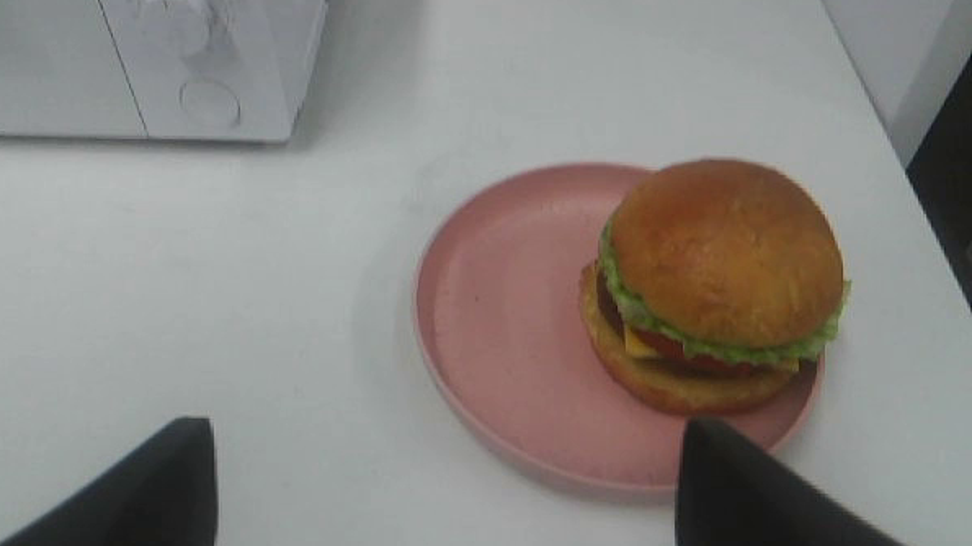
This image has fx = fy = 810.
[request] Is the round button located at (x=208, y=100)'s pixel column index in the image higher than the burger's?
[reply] no
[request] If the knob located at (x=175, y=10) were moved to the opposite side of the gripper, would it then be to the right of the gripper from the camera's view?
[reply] yes
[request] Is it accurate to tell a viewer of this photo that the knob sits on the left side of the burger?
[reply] yes
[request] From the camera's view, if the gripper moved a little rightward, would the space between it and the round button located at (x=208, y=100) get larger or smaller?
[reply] larger
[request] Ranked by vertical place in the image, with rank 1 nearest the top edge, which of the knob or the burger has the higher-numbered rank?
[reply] the burger
